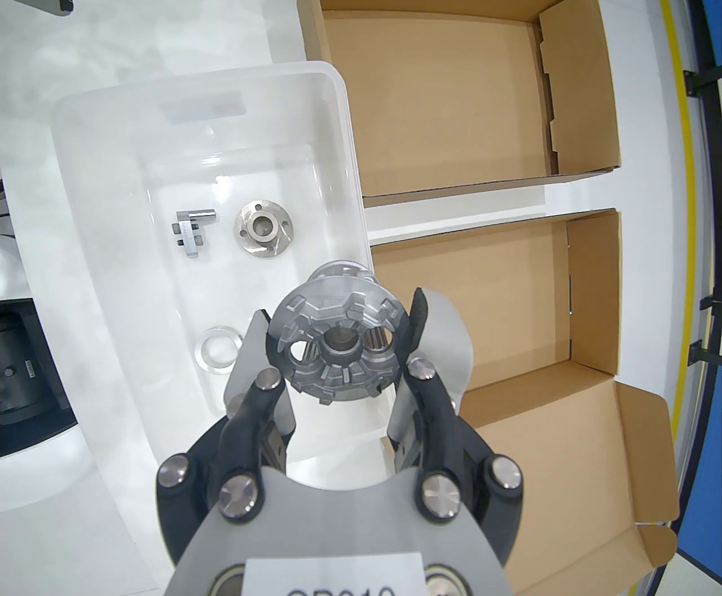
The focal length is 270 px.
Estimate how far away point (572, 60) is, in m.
0.28
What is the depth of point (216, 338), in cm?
28.7
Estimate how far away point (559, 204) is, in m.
0.36
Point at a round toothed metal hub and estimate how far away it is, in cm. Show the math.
Pixel: (329, 344)
Endpoints: (295, 290), (386, 386)
Size in pixels = √((386 − 295)² + (386 − 290)²) = 132 px
Real size ≈ 5.7 cm
Distance = focal length × real size / size in pixels = 270 × 5.7 / 132 = 11.7 cm
